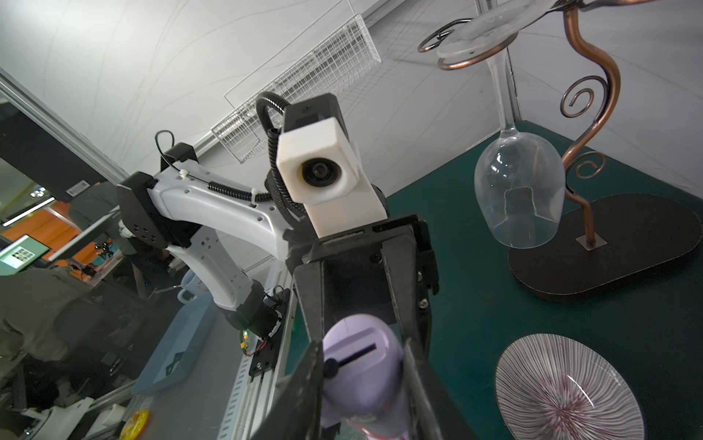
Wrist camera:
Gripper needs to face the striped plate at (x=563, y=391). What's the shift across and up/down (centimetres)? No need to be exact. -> right: 22 cm, down: 19 cm
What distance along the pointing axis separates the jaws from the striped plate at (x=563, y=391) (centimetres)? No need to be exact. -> 10 cm
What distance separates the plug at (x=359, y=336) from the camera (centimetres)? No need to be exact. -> 10 cm
